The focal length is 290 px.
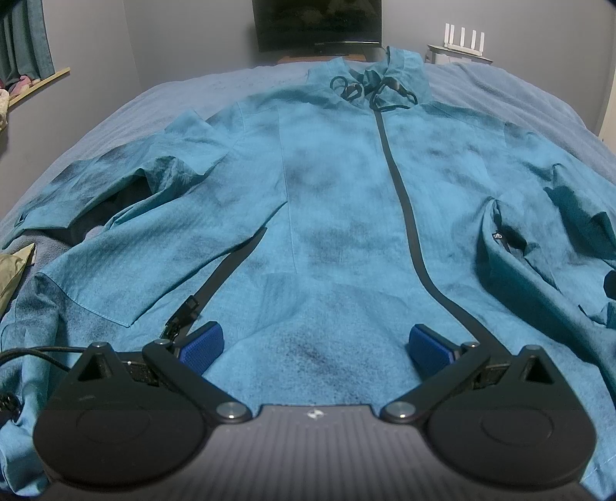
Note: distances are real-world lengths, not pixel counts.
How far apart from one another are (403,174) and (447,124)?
233 mm

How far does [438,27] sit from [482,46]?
34.9 cm

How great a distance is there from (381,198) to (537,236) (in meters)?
0.222

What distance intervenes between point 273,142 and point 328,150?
0.306ft

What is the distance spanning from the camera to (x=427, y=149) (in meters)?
0.437

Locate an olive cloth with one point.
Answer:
(14,269)

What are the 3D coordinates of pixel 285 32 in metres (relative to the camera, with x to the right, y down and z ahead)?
(-0.190, -1.461, 1.435)

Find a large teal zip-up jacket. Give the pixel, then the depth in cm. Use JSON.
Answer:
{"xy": [339, 200], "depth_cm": 35.3}

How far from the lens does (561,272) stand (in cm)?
27.1

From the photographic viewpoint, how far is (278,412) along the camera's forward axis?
2.45 inches

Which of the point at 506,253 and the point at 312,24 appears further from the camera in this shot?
the point at 312,24

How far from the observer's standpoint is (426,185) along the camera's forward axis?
1.197ft

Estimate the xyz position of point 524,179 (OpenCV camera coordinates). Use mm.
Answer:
(343, -128, 365)

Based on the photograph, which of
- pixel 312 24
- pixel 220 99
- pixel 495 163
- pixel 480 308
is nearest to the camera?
pixel 480 308

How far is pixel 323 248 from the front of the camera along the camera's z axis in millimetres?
304

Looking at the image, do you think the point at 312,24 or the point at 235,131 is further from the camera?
the point at 312,24

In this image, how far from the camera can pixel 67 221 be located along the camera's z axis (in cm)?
31.8

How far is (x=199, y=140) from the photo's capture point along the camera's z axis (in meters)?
0.425

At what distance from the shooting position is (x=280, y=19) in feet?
4.480
